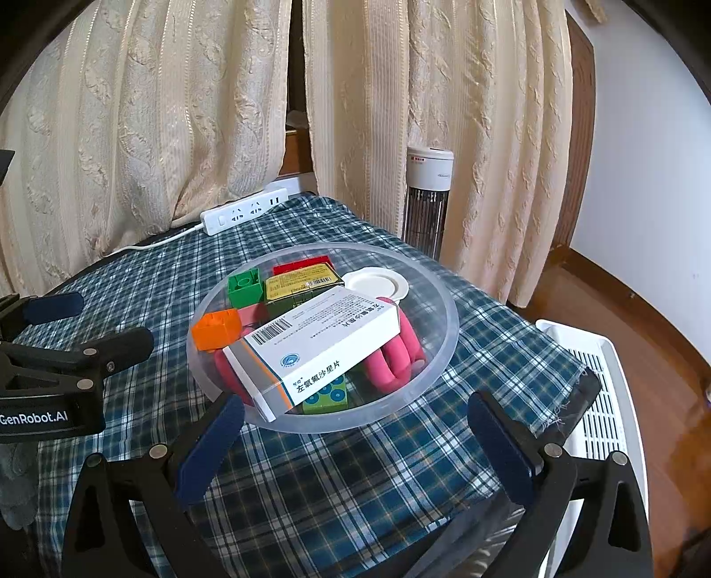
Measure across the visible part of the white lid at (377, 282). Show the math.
Real span ≈ 6.6 cm
Edge pixels: (344, 275), (409, 289)
Span in the image = sqrt((409 - 344)^2 + (289 - 275)^2) = 66 px
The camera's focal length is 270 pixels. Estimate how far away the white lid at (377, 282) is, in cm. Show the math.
Distance from the camera = focal length * real span / span in the image = 270 * 6.6 / 66 = 27.0 cm
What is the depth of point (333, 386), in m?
0.177
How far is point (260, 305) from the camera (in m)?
0.237
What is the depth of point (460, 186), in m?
0.755
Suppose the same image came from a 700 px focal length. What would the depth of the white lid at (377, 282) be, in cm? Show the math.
Distance from the camera = focal length * real span / span in the image = 700 * 6.6 / 66 = 70.0 cm
